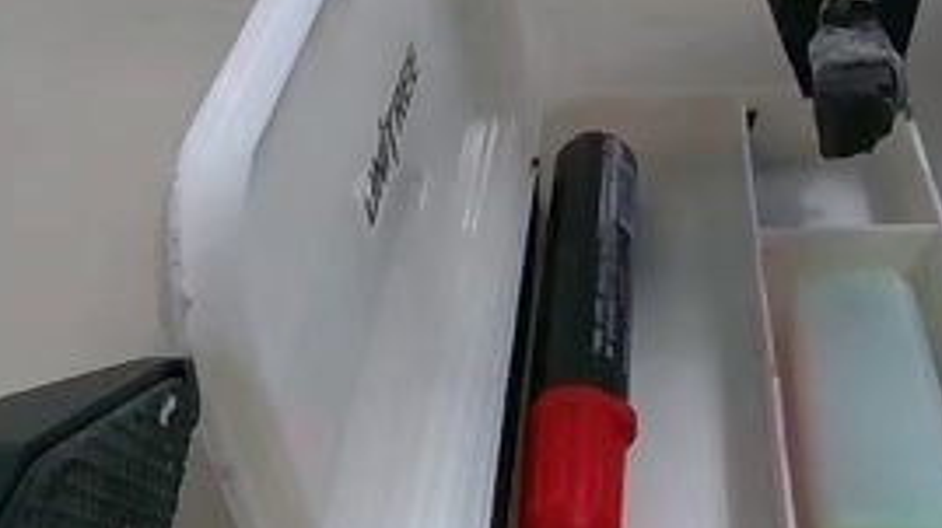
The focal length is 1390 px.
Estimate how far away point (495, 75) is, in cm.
26.8
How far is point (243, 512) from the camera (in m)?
0.14
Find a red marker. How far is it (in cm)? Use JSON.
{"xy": [579, 400], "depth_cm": 22.3}
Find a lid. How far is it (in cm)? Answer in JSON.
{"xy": [351, 166], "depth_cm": 17.3}
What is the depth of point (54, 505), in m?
0.08
